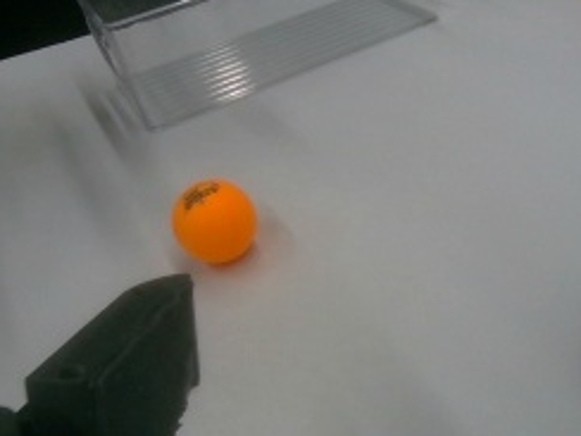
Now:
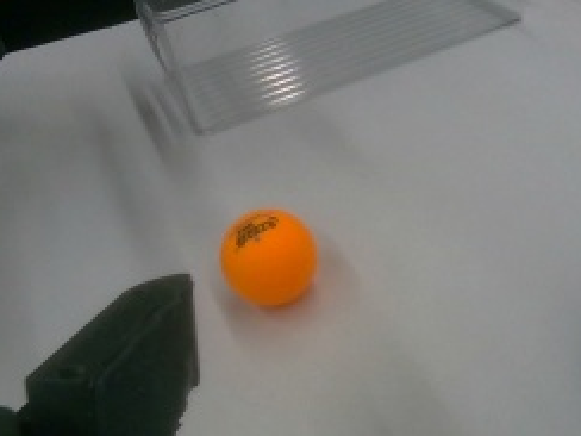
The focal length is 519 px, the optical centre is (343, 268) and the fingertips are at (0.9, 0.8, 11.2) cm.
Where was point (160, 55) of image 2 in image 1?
[112, 63]
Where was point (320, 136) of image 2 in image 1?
[263, 127]
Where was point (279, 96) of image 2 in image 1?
[224, 94]
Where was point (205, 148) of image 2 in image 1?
[159, 143]
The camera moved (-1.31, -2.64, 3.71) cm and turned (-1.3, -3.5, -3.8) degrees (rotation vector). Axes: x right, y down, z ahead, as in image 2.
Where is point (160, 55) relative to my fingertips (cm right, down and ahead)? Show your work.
Same point in image 1: (112, 63)
Lens distortion: small, but there's too little parallax to triangulate reliably
Estimated depth: about 29.5 cm
Right of the camera = (x - centre x) * depth / focal length = (160 - 343) * 29.5 / 519 = -10.4 cm
Down from the camera = (y - centre y) * depth / focal length = (55 - 268) * 29.5 / 519 = -12.1 cm
Offset = (right, down, depth) - fingertips = (-10.4, -12.1, 29.5) - (0.9, 0.8, 11.2) = (-11.3, -12.9, 18.3) cm
Between the fingers? no
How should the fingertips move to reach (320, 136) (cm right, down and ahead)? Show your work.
Same point in image 1: (263, 127)
Lens distortion: small
Corrected for the turn = (263, 127) rotated by (1.3, 3.5, 3.8) degrees = (305, 111)
Parallax in y = 111 - 136 = -25 px
Pixels from centre = 111 - 268 = -157 px
Depth = (focal length * move down - pixels from centre * move ahead) / parallax = (519 * (-2.64) - (-157) * 3.71) / (-25) = (-1370.16 - (-582.47)) / (-25) = -787.69 / (-25) = 31.5 cm
Right of the camera = (x - centre x) * depth / focal length = (320 - 343) * 31.5 / 519 = -1.4 cm
Down from the camera = (y - centre y) * depth / focal length = (136 - 268) * 31.5 / 519 = -8.0 cm
Offset = (right, down, depth) - fingertips = (-1.4, -8.0, 31.5) - (0.9, 0.8, 11.2) = (-2.3, -8.8, 20.3) cm
Between the fingers? no
